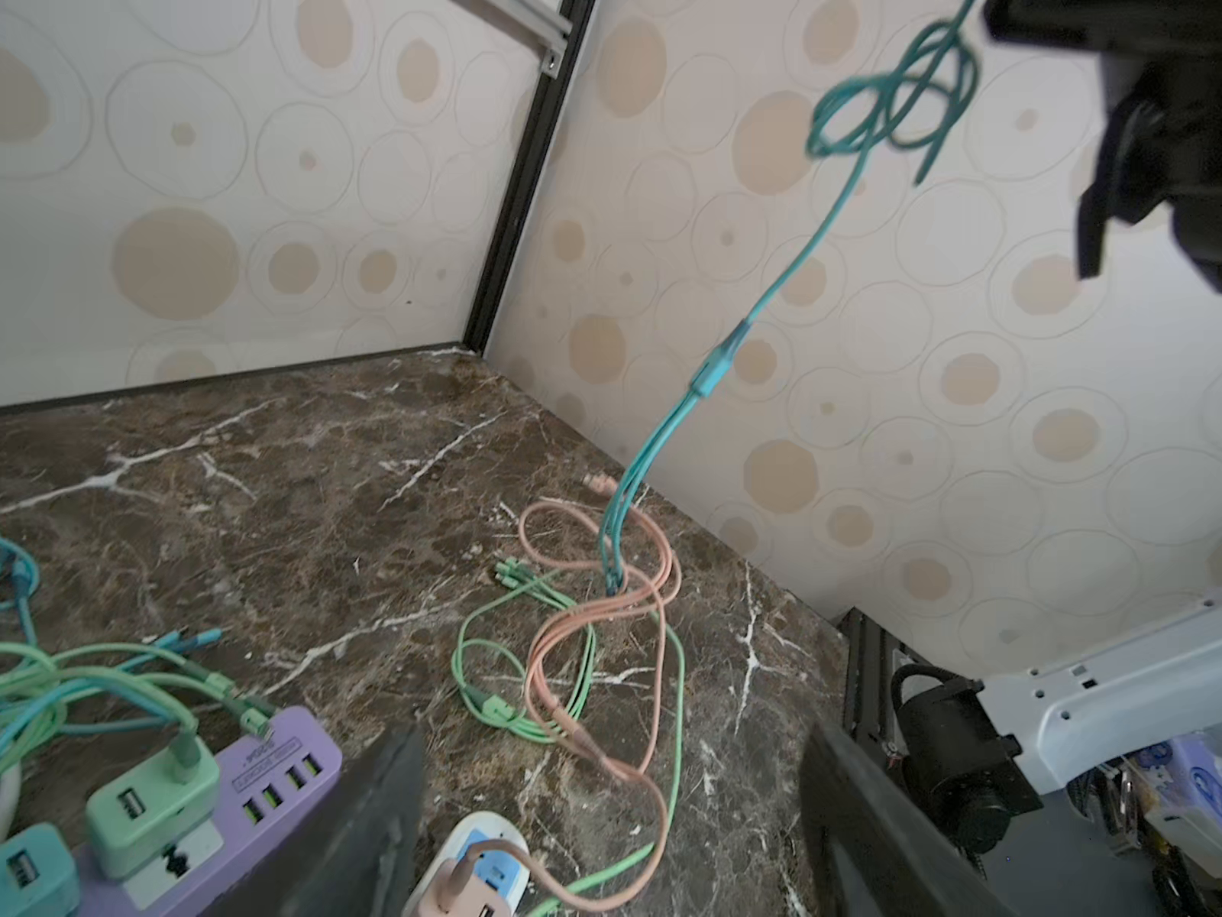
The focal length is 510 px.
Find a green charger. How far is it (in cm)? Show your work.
Pixel: (156, 804)
Endpoints: (129, 771), (176, 840)
Apparent span = sqrt((176 - 129)^2 + (840 - 771)^2) = 83 px
True span ≈ 3.8 cm
Depth = focal length * true span / apparent span = 510 * 3.8 / 83 = 23.3 cm
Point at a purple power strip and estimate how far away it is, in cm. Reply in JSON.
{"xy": [257, 766], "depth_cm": 27.8}
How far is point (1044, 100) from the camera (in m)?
0.514
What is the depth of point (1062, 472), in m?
0.587
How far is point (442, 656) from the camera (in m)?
0.405
